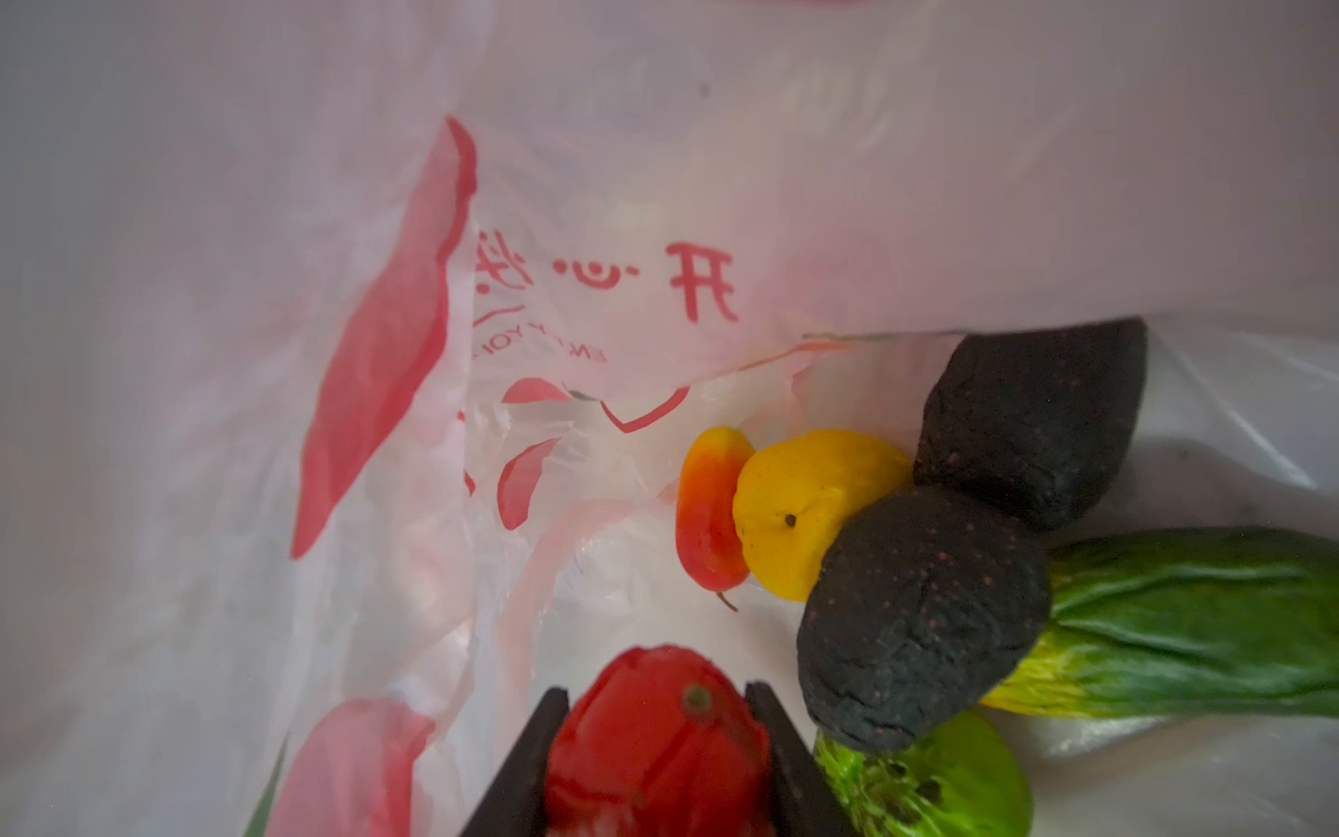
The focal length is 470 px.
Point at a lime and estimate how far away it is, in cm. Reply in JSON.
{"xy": [934, 782], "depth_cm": 15.3}
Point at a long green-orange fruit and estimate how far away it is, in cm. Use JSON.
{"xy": [1194, 616], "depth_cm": 12.9}
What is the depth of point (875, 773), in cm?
16.2
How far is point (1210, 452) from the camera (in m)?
0.142
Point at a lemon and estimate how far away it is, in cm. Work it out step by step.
Pixel: (803, 508)
Edges: (746, 563), (863, 434)
Apparent size = √((863 - 746)² + (563 - 434)²) = 174 px
Real size ≈ 7.3 cm
Depth = focal length × real size / apparent size = 470 × 7.3 / 174 = 19.7 cm
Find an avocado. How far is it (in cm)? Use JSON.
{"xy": [964, 549], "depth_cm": 13.3}
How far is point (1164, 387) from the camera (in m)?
0.149
